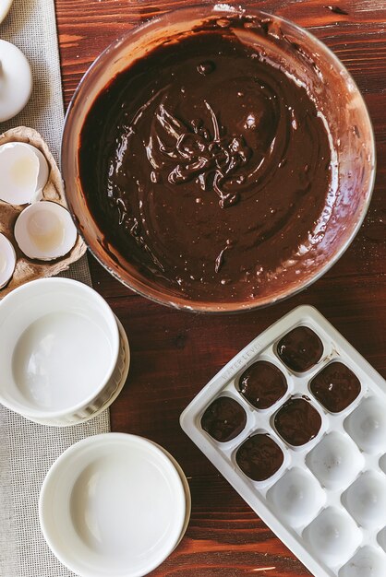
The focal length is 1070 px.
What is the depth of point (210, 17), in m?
0.705
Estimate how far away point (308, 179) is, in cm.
71.2
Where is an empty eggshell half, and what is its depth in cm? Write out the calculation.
Location: (45, 231)
Opposite edges: (15, 227), (76, 236)
Apparent size = sqrt((76 - 15)^2 + (236 - 227)^2) = 62 px
Physical size: about 4.3 cm
Distance from the camera = focal length * physical size / apparent size = 1070 * 4.3 / 62 = 74.2 cm
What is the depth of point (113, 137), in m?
0.717
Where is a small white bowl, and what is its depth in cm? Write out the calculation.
Location: (113, 507)
Opposite edges: (46, 540), (179, 472)
Apparent size = sqrt((179 - 46)^2 + (540 - 472)^2) = 149 px
Physical size: about 10.3 cm
Distance from the camera = focal length * physical size / apparent size = 1070 * 10.3 / 149 = 74.0 cm
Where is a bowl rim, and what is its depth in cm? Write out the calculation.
Location: (221, 304)
Opposite edges: (212, 5), (229, 312)
Apparent size = sqrt((229 - 212)^2 + (312 - 5)^2) = 307 px
Physical size: about 20.0 cm
Distance from the camera = focal length * physical size / apparent size = 1070 * 20.0 / 307 = 69.7 cm
